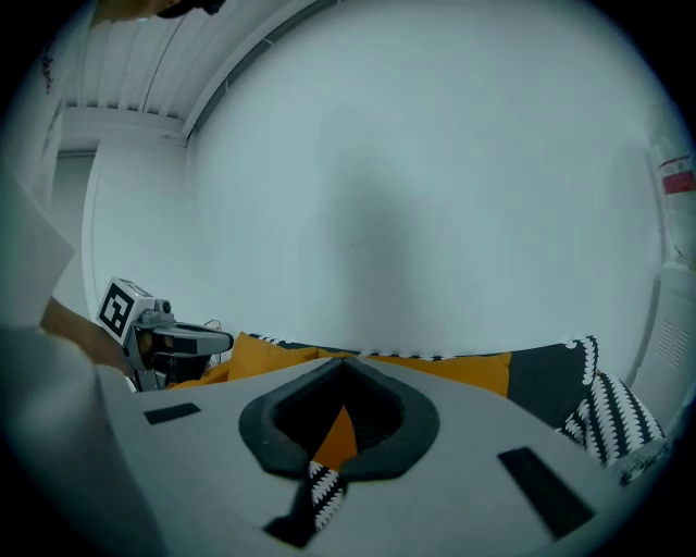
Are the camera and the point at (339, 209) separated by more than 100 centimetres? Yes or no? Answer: No.
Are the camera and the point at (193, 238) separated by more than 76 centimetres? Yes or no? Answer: Yes.
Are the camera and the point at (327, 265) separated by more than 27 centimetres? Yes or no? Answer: Yes.
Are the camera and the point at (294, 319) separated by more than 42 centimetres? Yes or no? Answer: Yes.
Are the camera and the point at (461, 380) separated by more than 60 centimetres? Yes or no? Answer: No.
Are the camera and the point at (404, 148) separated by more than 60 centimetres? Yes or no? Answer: No.
